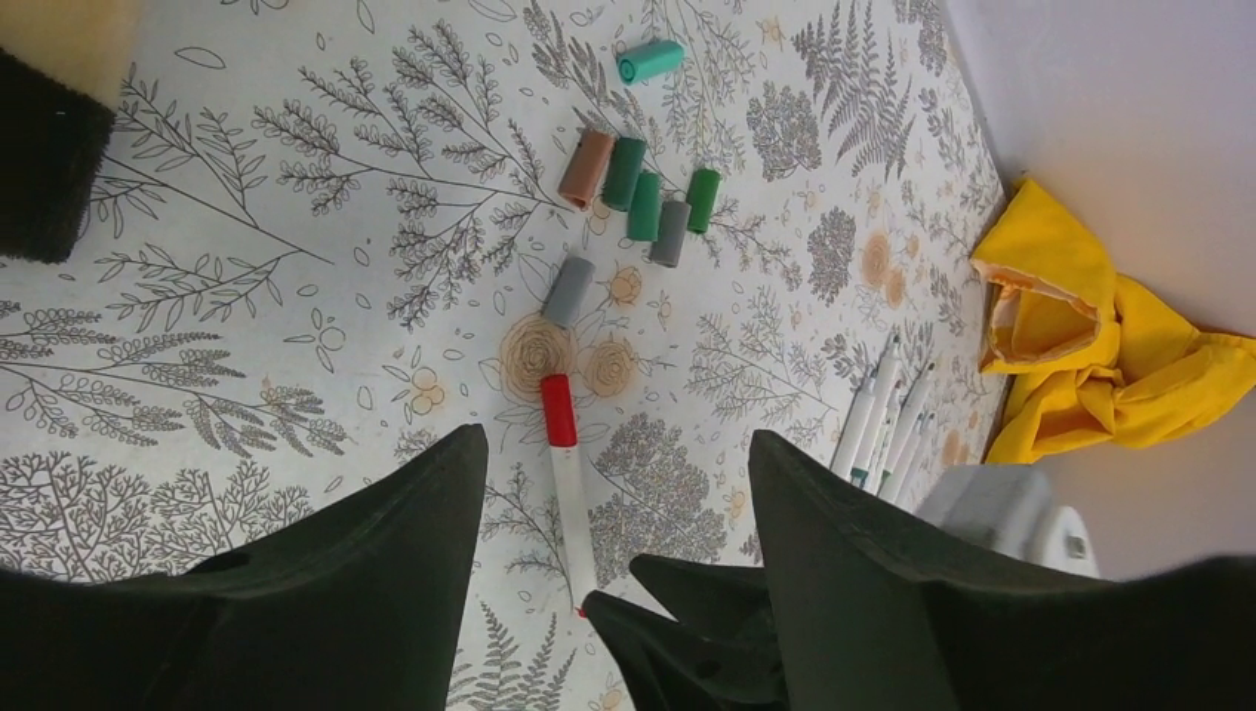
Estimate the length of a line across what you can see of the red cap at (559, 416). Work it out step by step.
Physical span ≈ 3.2 cm
Edge pixels: (552, 375), (564, 446)
Apparent span = √((564 − 552)² + (446 − 375)²) = 72 px
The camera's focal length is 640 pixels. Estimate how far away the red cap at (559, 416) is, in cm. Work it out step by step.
Distance from the camera = focal length × physical span ÷ apparent span = 640 × 3.2 ÷ 72 = 28.4 cm
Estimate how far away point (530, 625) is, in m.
0.29
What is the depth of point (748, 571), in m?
0.25
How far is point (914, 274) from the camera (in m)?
0.50
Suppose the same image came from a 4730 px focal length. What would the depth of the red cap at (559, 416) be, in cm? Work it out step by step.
Distance from the camera = focal length × physical span ÷ apparent span = 4730 × 3.2 ÷ 72 = 210.2 cm
